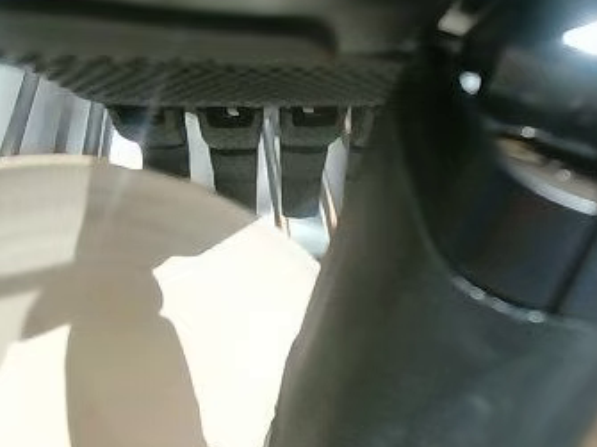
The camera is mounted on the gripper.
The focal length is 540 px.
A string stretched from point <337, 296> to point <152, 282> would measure four inches.
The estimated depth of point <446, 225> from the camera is two inches.
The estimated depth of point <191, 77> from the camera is three inches.
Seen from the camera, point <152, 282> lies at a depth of six inches.
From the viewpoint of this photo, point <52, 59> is three inches away.
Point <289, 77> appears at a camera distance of three inches.
